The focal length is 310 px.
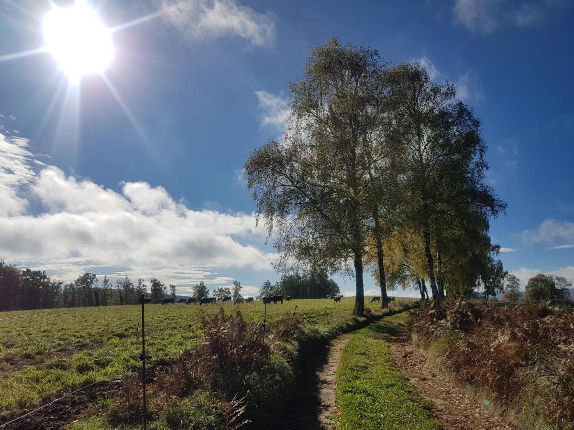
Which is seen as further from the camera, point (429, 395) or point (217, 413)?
point (429, 395)

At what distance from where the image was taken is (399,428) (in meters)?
6.92

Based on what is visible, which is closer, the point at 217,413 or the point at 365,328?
the point at 217,413

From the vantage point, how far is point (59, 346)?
16.6m

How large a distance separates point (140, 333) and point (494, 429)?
65.6 ft

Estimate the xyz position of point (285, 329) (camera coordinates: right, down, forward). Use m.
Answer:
(-0.08, 5.69, 15.18)

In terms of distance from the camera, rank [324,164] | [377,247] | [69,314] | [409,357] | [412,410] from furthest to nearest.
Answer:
[69,314]
[377,247]
[324,164]
[409,357]
[412,410]

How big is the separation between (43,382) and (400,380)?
461 inches

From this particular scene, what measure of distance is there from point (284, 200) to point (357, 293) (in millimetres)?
9422

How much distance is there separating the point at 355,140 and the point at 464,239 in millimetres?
12212

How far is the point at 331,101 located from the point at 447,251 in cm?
1573

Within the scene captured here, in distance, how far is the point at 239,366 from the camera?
358 inches

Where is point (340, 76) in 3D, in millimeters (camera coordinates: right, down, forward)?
(4341, -11272, 24984)

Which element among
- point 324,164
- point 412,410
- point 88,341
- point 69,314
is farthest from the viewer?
point 69,314

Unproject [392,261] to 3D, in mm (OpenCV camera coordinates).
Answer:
(12297, 5413, 35625)

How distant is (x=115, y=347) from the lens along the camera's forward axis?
52.5ft

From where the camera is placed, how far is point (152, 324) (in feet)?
80.9

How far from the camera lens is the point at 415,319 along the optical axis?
1758 cm

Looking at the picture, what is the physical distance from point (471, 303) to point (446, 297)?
11626 millimetres

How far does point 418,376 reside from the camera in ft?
34.4

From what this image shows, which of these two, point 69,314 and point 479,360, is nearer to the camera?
point 479,360

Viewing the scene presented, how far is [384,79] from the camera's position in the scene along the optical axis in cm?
2462

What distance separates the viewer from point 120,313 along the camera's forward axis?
33.2 metres
